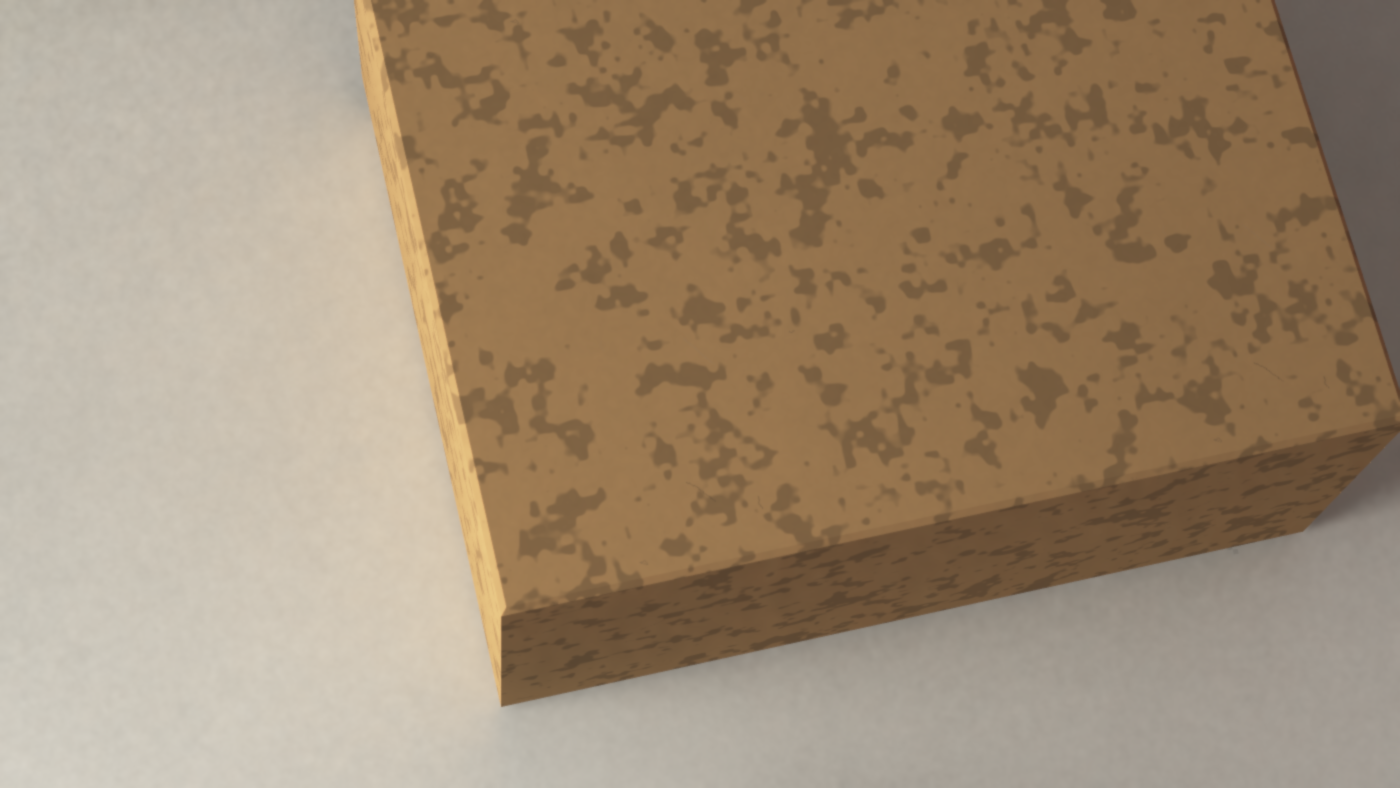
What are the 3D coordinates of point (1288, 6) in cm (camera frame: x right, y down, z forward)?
(8.9, -5.8, 44.9)

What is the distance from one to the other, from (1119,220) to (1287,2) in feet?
0.288

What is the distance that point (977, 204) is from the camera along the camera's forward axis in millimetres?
377

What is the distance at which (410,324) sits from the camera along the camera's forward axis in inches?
16.70

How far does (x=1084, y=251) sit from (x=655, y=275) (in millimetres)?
55

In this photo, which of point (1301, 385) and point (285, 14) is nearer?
point (1301, 385)

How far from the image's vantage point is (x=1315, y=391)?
1.221 feet

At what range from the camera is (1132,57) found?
0.385 metres

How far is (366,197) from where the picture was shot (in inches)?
16.91

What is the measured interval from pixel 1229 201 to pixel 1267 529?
0.057 metres

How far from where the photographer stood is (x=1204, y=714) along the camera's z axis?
414mm

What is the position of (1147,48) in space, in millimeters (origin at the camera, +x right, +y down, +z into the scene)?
(58, -45, 385)

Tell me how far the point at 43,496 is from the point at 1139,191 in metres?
0.156

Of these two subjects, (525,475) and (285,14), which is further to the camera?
(285,14)

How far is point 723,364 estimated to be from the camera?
0.368 metres

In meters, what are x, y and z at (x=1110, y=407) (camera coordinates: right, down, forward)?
(0.051, 0.002, 0.370)

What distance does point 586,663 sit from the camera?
39.3 centimetres

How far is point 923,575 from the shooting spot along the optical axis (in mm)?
391

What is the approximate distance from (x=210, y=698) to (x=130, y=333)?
0.178ft

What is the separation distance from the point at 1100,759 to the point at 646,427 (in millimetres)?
90
